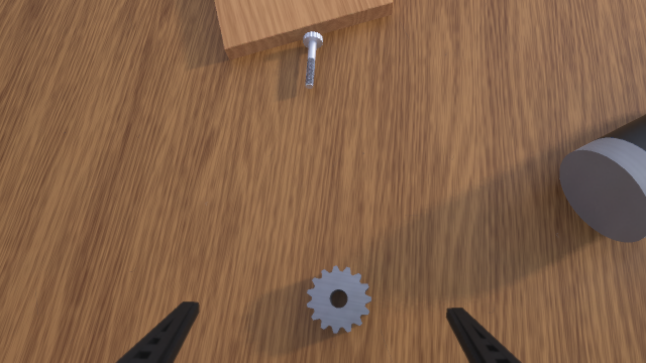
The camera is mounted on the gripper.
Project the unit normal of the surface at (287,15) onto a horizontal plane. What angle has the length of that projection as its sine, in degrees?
approximately 0°
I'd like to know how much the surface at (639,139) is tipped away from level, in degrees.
approximately 34°
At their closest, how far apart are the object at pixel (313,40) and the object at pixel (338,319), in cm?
approximately 12.5 centimetres
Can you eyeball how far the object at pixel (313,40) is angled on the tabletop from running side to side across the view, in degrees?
approximately 87°
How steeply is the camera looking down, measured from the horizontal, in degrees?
approximately 70°
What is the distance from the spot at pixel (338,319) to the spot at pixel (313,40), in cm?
approximately 18.9 centimetres
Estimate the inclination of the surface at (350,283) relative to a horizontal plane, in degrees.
approximately 0°
